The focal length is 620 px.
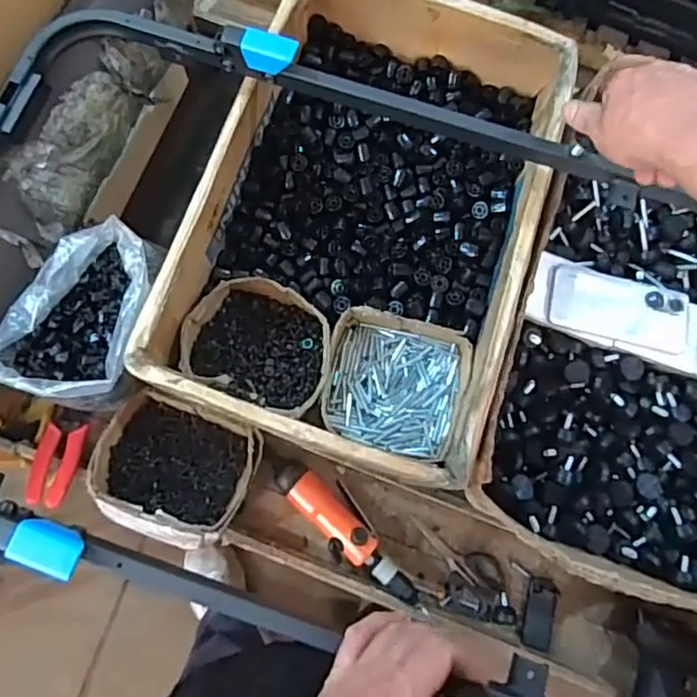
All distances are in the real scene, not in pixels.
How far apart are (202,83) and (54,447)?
0.54 m

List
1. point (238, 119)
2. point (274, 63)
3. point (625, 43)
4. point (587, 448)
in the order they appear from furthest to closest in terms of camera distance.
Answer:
point (625, 43), point (587, 448), point (238, 119), point (274, 63)

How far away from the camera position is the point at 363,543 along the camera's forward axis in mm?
762

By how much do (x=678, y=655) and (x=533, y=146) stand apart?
59.9 cm

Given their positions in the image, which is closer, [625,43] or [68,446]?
[68,446]

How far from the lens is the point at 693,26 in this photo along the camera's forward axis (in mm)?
1468

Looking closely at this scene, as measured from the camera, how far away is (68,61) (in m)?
0.62

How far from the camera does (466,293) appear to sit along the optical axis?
2.428 ft

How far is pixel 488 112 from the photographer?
0.79 meters

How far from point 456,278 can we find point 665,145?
324 mm

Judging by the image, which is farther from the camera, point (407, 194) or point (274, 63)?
point (407, 194)

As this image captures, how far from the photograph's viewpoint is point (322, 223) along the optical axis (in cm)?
76.0

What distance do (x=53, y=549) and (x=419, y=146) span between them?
58.4 centimetres

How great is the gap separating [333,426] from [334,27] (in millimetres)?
512

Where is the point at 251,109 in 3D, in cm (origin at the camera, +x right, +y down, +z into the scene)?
(-11.1, -27.2, 67.3)

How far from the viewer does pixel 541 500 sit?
0.72 meters

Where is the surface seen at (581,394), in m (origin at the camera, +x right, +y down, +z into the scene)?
(0.278, 0.049, 0.765)

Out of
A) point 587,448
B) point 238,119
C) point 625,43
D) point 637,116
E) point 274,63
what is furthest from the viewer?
point 625,43

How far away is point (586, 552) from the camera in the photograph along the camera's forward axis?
0.73 metres

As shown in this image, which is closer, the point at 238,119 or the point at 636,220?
the point at 238,119

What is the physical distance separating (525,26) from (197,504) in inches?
26.56

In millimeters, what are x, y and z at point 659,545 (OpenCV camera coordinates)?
(335, 205, 718)

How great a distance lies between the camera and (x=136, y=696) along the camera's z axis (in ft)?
4.60
